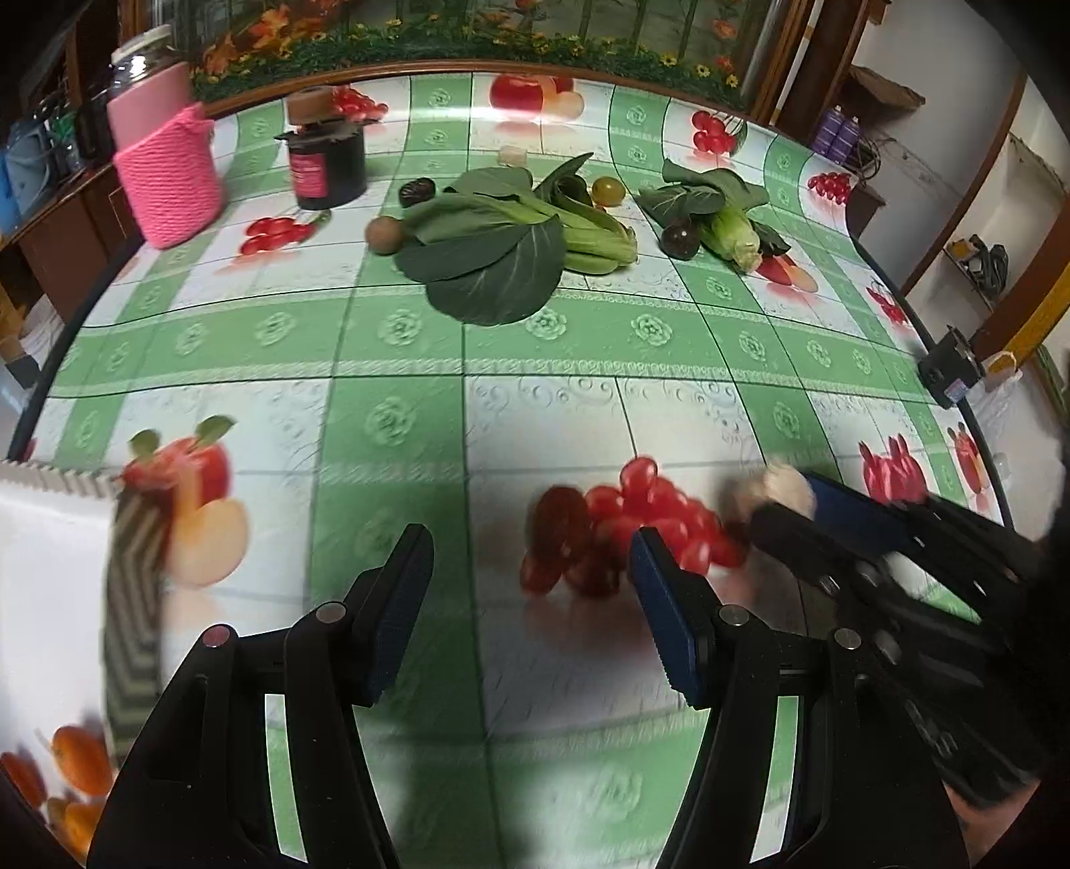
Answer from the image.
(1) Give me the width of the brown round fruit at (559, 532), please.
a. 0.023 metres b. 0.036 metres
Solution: a
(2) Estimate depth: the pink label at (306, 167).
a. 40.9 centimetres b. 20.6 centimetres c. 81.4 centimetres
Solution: b
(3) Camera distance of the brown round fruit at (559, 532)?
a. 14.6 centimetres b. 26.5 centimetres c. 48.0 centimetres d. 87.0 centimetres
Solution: a
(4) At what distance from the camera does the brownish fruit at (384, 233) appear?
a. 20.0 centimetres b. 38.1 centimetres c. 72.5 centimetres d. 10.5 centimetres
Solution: a
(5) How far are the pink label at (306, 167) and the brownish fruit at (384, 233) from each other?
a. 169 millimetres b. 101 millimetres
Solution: b
